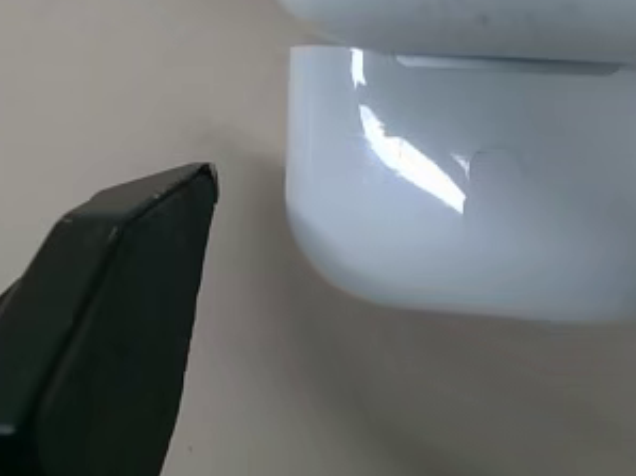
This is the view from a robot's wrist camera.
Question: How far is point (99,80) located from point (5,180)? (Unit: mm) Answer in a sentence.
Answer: The direct distance between point (99,80) and point (5,180) works out to 19 millimeters.

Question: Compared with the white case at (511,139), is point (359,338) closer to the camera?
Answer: no

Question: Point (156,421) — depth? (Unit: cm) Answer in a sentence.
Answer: Measured from the camera, point (156,421) is 8.1 centimeters away.

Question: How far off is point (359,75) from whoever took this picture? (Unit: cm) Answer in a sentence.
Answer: The estimated depth of point (359,75) from the camera is 8.3 centimeters.

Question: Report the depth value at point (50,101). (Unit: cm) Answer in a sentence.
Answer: The estimated depth of point (50,101) from the camera is 11.5 centimeters.

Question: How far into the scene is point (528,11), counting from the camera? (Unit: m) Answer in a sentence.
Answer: Seen from the camera, point (528,11) lies at a depth of 0.068 meters.

